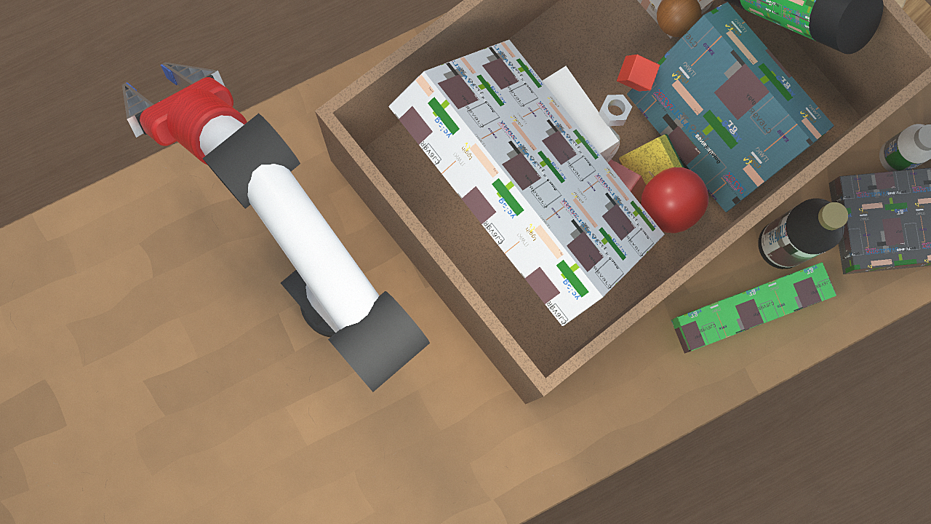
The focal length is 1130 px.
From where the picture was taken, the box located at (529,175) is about 1.17 meters away.
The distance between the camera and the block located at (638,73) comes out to 1.40 meters.
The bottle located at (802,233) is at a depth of 1.32 meters.
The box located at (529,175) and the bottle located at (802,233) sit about 0.37 meters from each other.
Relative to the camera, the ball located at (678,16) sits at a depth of 1.42 meters.
